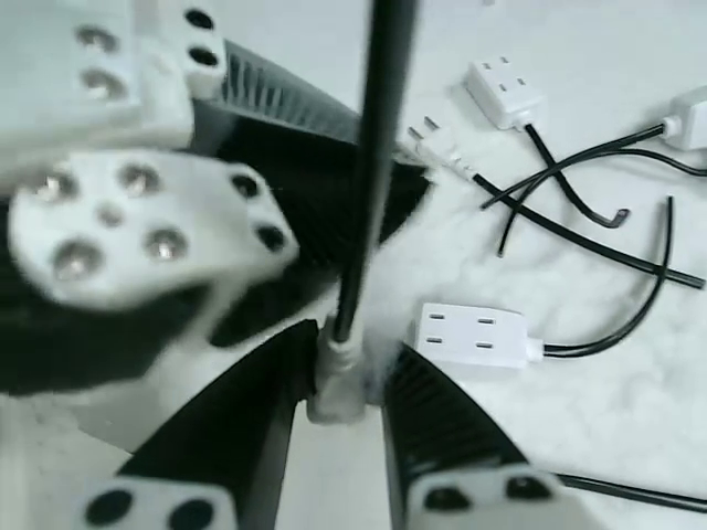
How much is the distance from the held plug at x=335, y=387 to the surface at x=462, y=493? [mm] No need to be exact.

58

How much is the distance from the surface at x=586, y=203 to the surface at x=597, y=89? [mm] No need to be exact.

92

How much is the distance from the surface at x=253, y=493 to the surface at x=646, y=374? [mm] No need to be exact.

201

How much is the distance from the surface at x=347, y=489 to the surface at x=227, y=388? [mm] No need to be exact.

127

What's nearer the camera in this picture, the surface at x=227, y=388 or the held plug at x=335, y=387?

surface at x=227, y=388

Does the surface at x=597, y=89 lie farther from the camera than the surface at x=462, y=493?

yes

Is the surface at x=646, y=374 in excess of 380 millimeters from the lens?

no

